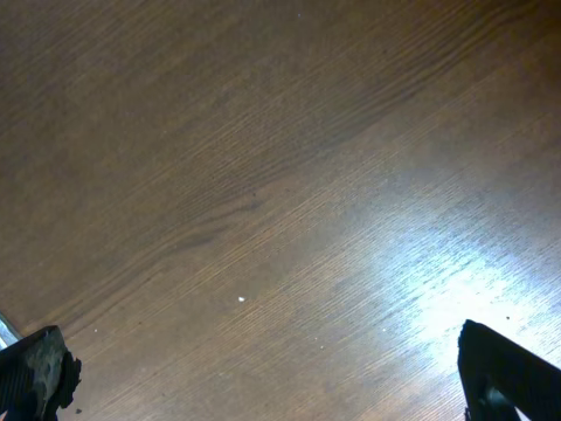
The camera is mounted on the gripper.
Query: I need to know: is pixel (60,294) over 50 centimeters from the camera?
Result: nope
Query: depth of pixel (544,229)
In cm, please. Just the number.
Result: 36
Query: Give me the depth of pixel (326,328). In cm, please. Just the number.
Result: 35
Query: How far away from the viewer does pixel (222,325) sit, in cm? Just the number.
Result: 33
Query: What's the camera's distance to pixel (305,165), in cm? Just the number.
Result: 33
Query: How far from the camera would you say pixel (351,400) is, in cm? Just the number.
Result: 36
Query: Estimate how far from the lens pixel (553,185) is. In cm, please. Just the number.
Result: 36
